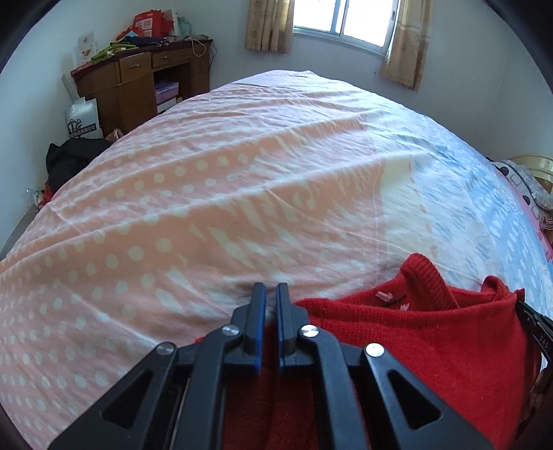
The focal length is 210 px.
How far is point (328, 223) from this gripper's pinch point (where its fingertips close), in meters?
0.07

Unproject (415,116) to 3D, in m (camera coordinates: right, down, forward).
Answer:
(0.616, -0.510, 0.643)

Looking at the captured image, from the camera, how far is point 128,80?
2.529 feet

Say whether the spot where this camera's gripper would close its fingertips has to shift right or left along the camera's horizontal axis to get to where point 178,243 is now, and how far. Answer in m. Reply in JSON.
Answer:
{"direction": "left", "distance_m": 0.057}

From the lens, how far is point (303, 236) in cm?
14.6

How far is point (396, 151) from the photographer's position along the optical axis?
0.28 meters

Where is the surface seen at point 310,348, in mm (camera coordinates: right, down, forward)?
(15, 42, 70)

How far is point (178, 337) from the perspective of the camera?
0.09m

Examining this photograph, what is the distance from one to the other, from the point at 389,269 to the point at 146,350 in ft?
0.55

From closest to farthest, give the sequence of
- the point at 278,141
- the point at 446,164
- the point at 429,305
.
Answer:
the point at 429,305 < the point at 278,141 < the point at 446,164

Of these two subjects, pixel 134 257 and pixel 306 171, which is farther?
pixel 306 171

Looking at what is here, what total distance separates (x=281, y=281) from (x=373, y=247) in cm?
8.1

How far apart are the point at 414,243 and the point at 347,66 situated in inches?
71.20

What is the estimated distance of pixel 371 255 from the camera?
0.481ft

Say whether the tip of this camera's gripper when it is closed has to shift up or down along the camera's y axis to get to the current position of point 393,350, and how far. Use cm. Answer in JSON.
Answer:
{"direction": "down", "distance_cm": 2.8}

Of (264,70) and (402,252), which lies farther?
(264,70)

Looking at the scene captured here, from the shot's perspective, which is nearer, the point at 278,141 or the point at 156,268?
the point at 156,268

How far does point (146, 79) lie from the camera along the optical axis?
886 millimetres

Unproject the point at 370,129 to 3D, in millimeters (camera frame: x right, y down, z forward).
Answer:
(184, -197, 327)

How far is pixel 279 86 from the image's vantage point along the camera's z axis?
466 millimetres

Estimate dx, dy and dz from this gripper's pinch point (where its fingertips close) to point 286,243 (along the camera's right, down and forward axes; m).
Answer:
(0.011, -0.030, 0.010)

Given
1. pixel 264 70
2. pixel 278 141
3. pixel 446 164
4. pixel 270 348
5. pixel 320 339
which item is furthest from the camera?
pixel 264 70

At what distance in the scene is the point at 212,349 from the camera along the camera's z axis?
0.06 m

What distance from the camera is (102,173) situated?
0.545 feet

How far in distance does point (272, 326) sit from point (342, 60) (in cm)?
191.8

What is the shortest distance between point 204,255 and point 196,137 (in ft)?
0.50

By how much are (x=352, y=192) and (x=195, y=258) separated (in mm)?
146
